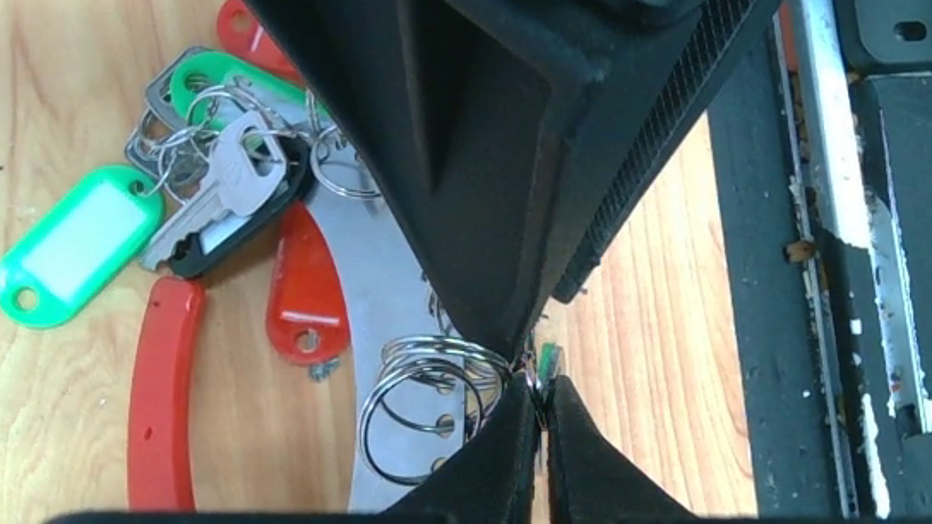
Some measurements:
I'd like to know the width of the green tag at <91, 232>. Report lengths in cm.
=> 2.2 cm
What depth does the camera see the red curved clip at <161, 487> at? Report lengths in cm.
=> 17.9 cm
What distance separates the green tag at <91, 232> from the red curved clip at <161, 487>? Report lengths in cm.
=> 6.8 cm
